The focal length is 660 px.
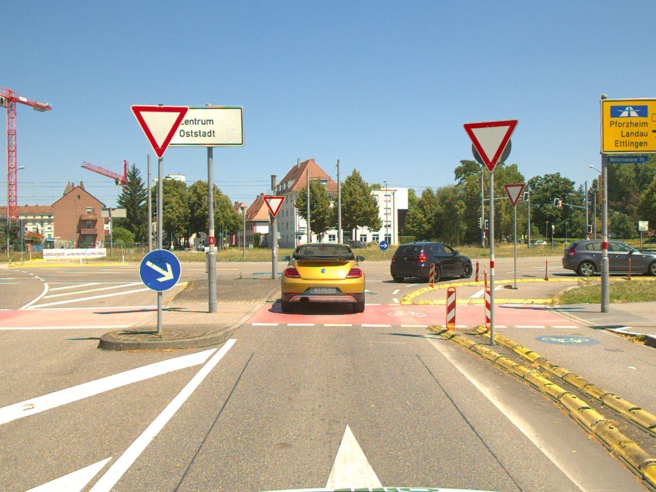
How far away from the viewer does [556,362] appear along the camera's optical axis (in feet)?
27.4

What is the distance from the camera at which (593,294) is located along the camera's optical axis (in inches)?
675

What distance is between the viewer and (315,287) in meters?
13.3

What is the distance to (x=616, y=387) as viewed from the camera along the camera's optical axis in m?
7.03

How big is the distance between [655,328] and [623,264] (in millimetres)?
15837

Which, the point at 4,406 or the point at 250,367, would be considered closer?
the point at 4,406

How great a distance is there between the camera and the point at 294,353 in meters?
9.00

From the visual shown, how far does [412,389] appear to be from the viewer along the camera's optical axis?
6.93 m

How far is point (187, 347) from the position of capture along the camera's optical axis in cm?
928

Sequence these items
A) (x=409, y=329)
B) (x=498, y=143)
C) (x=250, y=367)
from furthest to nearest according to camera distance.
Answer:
(x=409, y=329)
(x=498, y=143)
(x=250, y=367)

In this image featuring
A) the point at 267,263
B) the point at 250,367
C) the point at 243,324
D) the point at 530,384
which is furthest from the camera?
the point at 267,263

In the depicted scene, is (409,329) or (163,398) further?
(409,329)

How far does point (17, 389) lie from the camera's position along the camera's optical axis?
23.4 feet

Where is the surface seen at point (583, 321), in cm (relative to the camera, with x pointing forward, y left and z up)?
(1282, -501, -141)

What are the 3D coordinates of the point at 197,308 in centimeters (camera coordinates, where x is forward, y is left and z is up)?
(1521, 297, -137)

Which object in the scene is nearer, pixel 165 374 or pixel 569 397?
pixel 569 397

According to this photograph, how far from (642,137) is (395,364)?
8886 millimetres

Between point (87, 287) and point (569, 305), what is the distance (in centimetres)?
1778

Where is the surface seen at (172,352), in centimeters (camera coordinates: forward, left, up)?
(928, 215, -140)

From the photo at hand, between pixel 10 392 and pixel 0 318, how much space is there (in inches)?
364

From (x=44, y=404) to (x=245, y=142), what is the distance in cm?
851

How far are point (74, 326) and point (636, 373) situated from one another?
10.1 m

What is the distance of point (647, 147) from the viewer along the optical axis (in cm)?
1395
